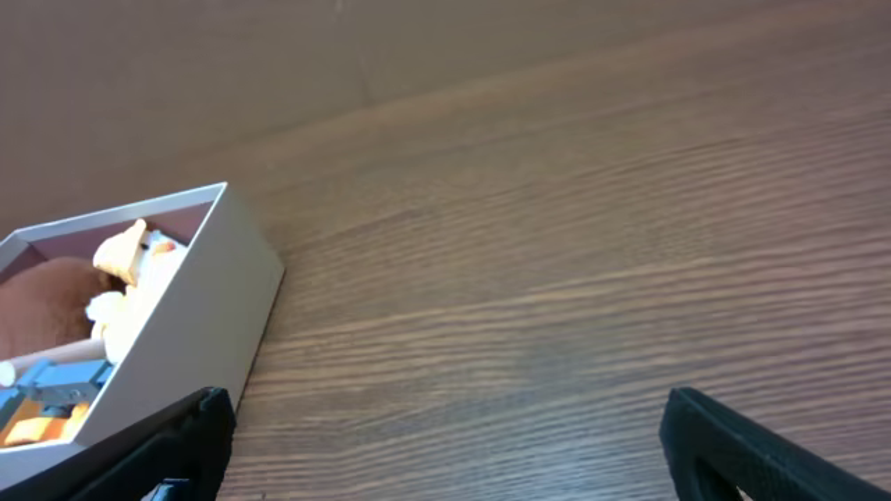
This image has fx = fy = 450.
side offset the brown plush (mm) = left: 267
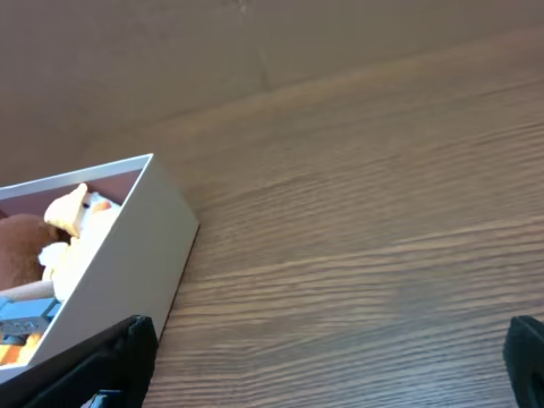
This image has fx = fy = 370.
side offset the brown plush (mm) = left: 266
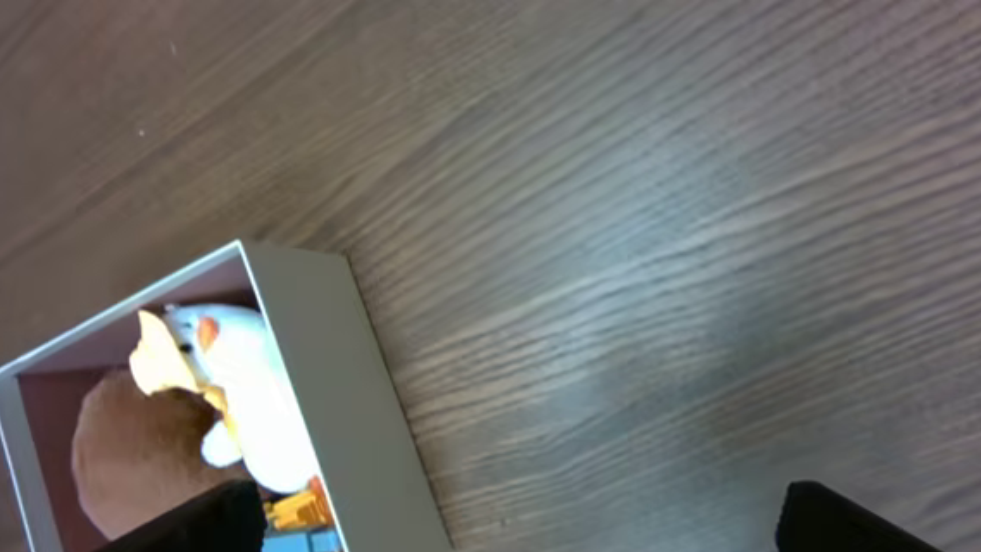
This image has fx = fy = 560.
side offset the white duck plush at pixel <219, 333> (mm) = left: 162
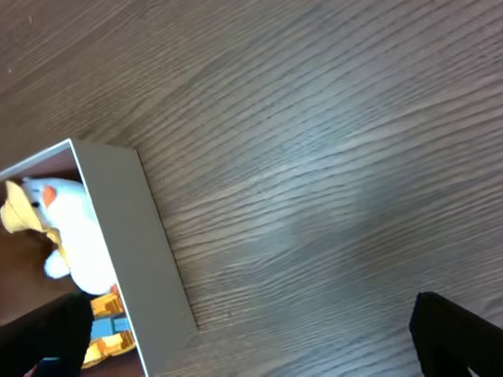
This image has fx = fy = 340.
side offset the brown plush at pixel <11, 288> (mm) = left: 208
